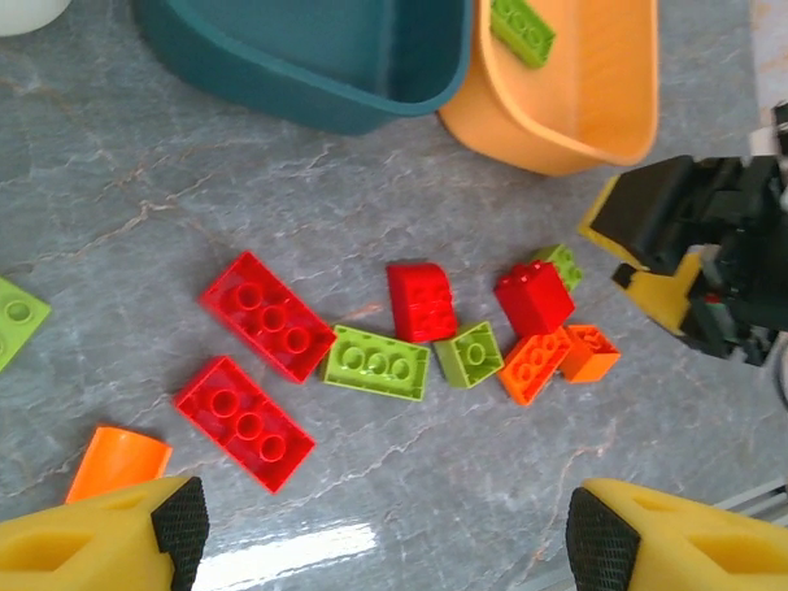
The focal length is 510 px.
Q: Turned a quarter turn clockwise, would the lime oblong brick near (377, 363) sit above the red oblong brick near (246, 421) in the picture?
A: no
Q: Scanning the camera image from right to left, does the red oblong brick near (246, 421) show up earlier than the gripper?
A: no
